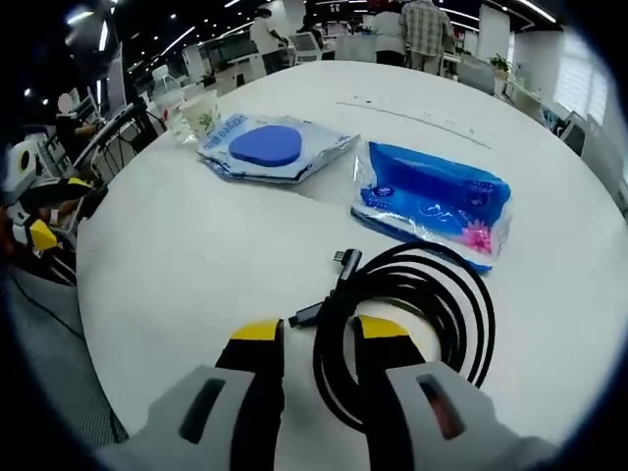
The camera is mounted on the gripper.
| the point at (283, 160) range from camera (cm) | 21.5 |
| camera range to the point at (185, 287) (cm) | 14.5 |
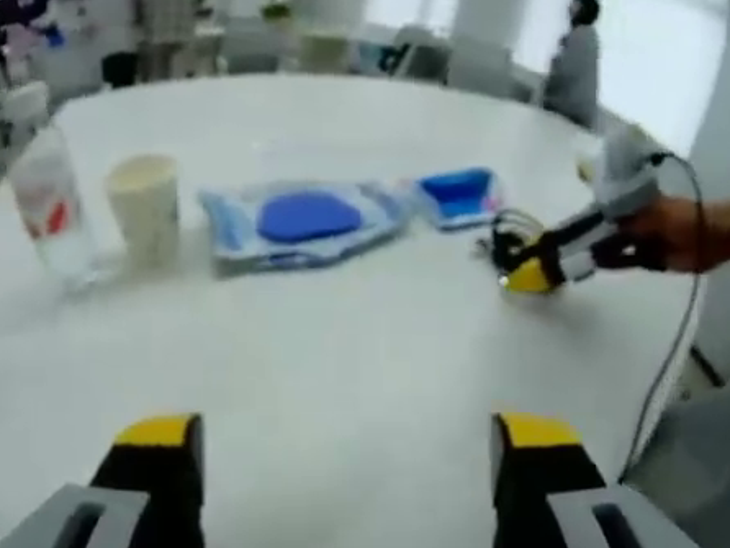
| the point at (311, 465) range from camera (cm) | 18.2 |
| camera range to the point at (452, 298) (cm) | 31.6 |
